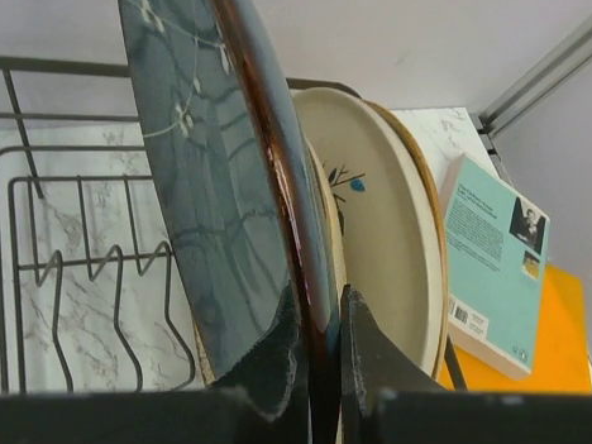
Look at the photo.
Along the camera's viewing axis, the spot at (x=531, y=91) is 56.6 centimeters out.
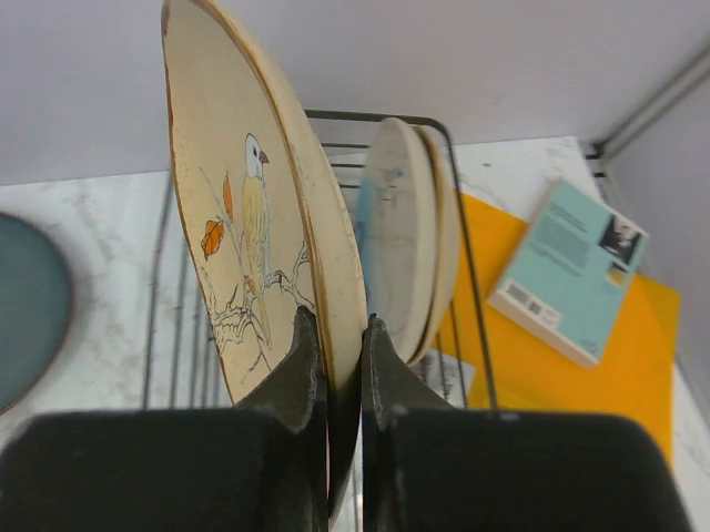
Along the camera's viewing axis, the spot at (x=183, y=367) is 41.3 centimeters out.
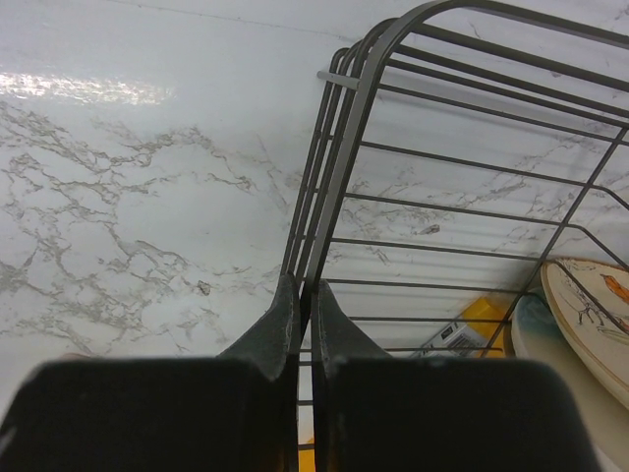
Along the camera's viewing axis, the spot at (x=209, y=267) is 25.0 centimeters out.
